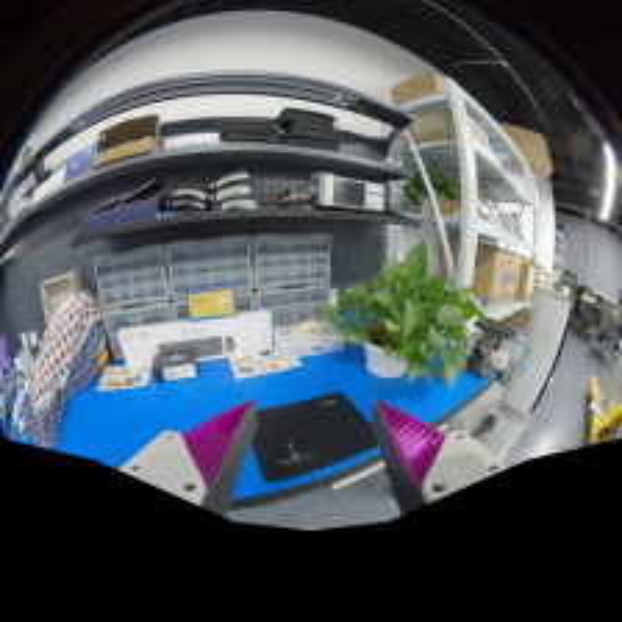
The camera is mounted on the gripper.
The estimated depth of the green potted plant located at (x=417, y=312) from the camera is 522 mm.
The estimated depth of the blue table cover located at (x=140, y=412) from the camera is 473 mm.
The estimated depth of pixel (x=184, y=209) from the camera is 623 mm.
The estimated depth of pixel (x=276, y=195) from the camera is 864 mm.
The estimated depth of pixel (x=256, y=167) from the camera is 794 mm.
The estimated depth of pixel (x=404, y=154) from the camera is 953 mm.
